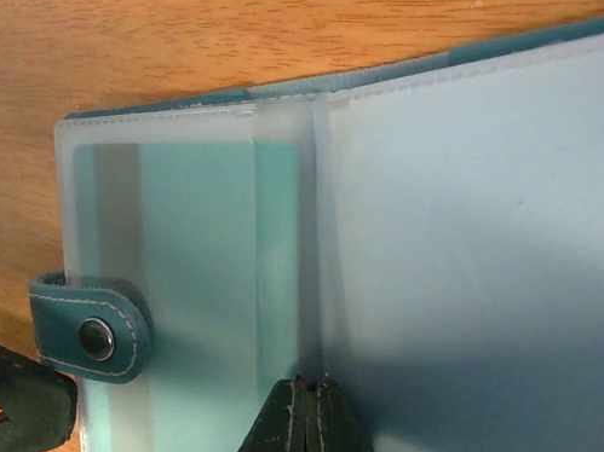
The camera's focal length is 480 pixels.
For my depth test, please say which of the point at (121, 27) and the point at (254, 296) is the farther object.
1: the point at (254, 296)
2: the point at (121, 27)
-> 2: the point at (121, 27)
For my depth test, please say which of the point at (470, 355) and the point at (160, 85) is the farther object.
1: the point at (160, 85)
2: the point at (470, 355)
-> 1: the point at (160, 85)
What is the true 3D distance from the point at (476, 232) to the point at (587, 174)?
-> 18 mm
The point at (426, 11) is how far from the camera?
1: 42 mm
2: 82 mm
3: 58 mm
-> 2: 82 mm
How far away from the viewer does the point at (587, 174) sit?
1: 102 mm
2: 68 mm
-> 2: 68 mm
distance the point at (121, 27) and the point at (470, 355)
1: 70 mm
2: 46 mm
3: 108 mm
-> 3: 108 mm
